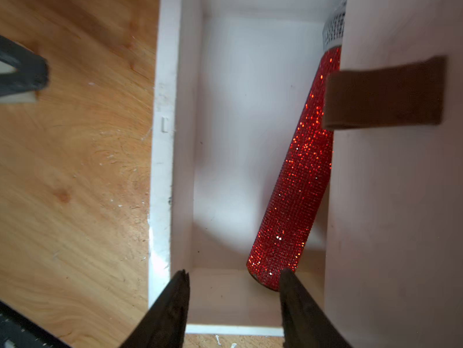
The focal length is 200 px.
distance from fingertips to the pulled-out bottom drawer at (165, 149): 80 mm.
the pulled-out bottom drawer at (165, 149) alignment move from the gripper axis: Left by 44 mm, then up by 44 mm.
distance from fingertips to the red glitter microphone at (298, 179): 89 mm.
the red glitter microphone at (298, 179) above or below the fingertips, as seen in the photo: Above.
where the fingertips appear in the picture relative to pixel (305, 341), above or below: Above.
